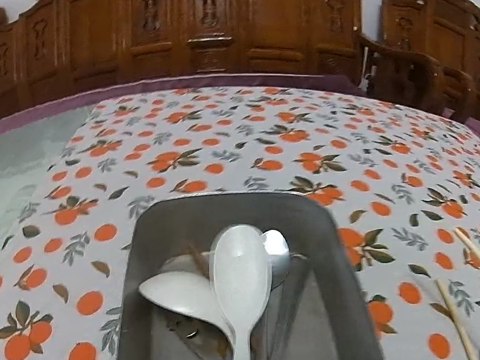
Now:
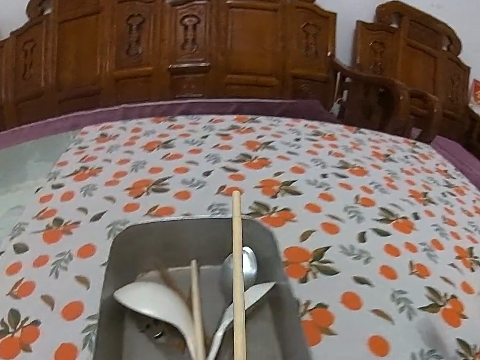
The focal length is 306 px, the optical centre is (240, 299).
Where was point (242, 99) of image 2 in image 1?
[266, 73]
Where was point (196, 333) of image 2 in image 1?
[237, 332]
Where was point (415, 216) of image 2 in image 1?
[463, 199]
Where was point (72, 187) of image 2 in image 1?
[88, 162]
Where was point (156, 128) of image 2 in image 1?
[180, 100]
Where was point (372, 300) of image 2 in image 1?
[429, 292]
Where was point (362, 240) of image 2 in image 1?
[414, 223]
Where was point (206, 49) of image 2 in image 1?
[227, 23]
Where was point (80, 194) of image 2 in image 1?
[97, 169]
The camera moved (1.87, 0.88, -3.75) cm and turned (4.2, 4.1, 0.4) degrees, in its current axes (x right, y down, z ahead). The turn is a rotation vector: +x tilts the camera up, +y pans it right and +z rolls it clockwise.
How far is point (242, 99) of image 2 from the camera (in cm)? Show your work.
In image 1: (266, 73)
Lens distortion: too large to triangulate
Depth ≈ 99.7 cm
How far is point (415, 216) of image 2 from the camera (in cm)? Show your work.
In image 1: (463, 199)
Lens distortion: too large to triangulate
Depth ≈ 37.2 cm
